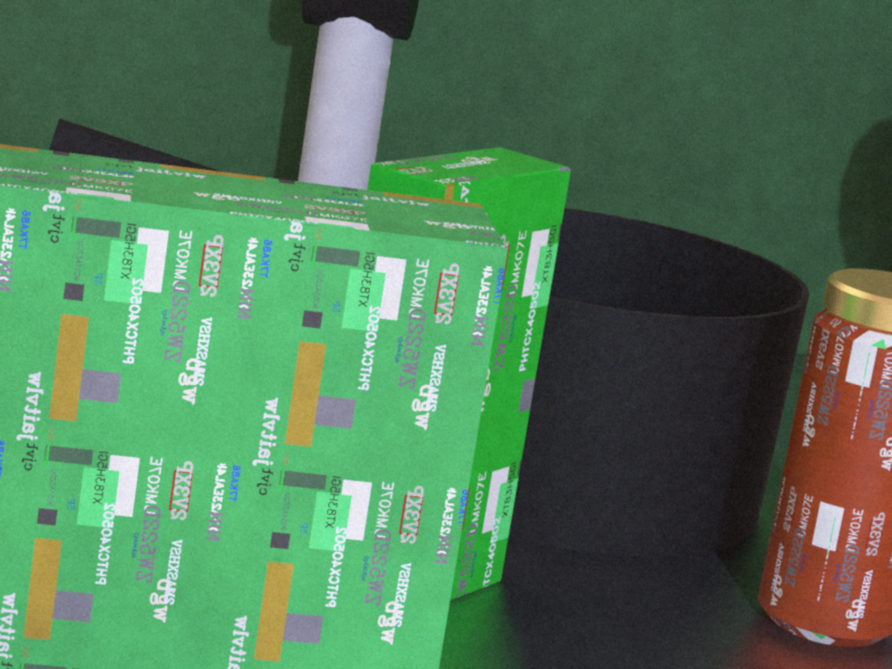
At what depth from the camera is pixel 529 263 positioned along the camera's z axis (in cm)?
102.4

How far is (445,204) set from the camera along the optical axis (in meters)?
0.847

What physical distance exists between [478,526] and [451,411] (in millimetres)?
244

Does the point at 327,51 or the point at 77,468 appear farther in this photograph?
the point at 327,51

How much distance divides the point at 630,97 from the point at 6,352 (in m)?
0.750

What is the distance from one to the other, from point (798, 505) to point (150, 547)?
0.348m

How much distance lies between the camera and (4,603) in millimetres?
813

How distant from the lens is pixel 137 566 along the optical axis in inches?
32.07

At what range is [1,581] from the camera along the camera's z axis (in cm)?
81.0

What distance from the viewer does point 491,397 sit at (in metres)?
1.030

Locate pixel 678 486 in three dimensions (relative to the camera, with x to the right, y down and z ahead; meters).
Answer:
(0.106, 0.069, 1.134)

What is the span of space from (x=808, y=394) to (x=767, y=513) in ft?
0.607

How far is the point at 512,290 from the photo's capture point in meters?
1.019

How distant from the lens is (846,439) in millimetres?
1040

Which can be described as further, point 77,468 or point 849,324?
point 849,324

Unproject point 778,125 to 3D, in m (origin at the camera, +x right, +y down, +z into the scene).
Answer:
(0.199, -0.125, 1.497)

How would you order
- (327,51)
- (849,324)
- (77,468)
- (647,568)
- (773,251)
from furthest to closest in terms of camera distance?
(773,251), (327,51), (647,568), (849,324), (77,468)

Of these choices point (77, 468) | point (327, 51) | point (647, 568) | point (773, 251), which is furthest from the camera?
point (773, 251)

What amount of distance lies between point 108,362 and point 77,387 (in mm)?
13

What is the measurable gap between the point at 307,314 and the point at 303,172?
594mm

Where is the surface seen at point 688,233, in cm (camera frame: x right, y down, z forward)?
(12.4, -5.2, 127.8)

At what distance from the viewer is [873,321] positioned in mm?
1029
